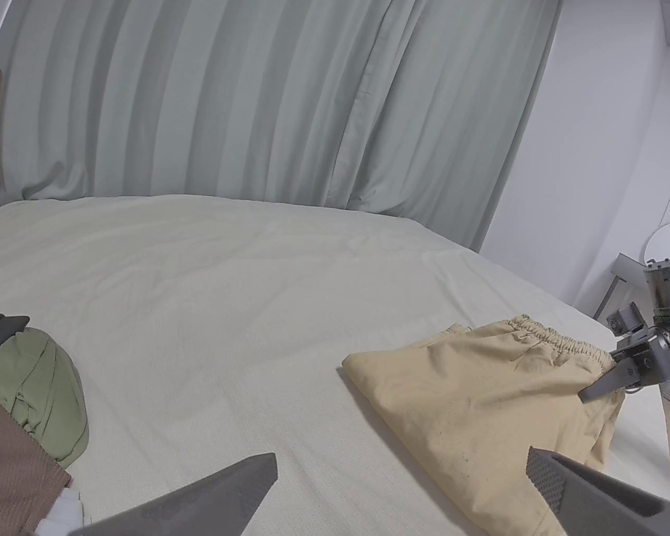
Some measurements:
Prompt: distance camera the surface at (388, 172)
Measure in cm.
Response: about 142.8 cm

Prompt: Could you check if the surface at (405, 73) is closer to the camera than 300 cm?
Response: yes

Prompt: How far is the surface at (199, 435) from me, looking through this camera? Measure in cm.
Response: about 19.1 cm

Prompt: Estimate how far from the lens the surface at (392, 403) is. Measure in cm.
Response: about 23.0 cm

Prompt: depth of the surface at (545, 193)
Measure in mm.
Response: about 1665 mm

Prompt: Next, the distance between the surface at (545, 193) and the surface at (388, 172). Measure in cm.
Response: about 129.2 cm

